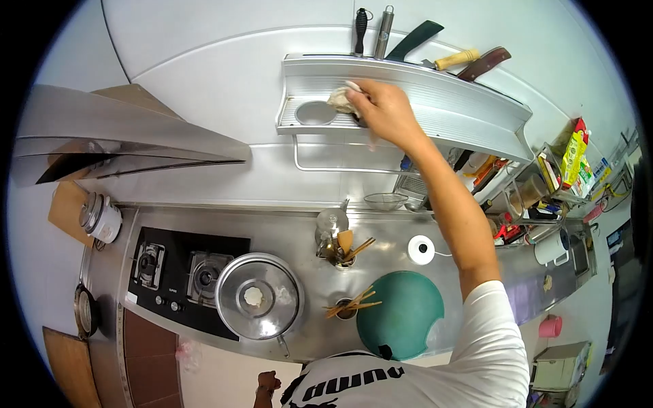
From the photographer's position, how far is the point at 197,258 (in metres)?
0.743

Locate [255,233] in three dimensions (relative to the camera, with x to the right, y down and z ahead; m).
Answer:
(-0.298, 0.090, 0.815)

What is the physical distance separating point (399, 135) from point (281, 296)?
0.500m

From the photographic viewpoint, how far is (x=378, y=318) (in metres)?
0.663

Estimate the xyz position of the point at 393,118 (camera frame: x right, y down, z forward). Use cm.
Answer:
(8.8, -12.6, 25.3)

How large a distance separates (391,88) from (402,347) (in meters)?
0.756

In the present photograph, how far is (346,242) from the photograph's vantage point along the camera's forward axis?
659 mm

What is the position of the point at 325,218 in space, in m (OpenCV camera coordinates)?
(-0.009, 0.021, 0.659)

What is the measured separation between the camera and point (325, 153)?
53.8 cm

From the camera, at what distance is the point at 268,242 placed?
82.7 centimetres

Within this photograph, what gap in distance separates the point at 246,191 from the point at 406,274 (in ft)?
2.213

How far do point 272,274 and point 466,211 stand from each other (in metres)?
0.566

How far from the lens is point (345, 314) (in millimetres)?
715

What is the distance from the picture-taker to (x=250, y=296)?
513mm

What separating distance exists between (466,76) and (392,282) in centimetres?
70.9

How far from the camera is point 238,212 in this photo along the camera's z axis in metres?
0.774

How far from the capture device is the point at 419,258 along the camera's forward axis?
77.8cm
